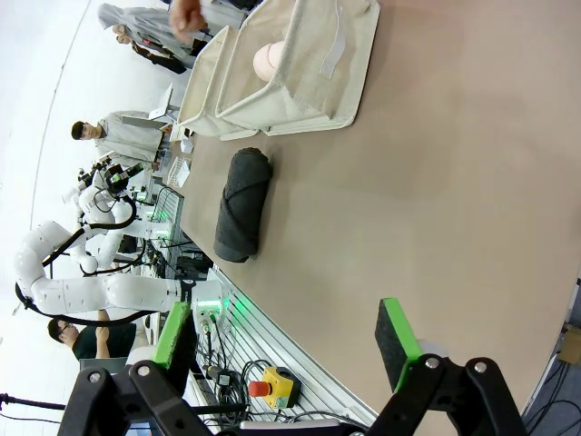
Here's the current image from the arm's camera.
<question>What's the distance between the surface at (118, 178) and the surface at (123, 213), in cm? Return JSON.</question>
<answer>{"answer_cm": 16.1}</answer>
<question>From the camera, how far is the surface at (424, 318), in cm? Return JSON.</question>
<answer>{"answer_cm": 29.9}</answer>
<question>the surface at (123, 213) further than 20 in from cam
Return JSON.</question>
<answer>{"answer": true}</answer>
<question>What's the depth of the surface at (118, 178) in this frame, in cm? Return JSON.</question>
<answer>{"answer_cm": 101.5}</answer>
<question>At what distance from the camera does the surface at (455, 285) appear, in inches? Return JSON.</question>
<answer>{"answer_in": 10.9}</answer>
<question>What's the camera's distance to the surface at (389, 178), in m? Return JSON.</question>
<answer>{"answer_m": 0.367}</answer>
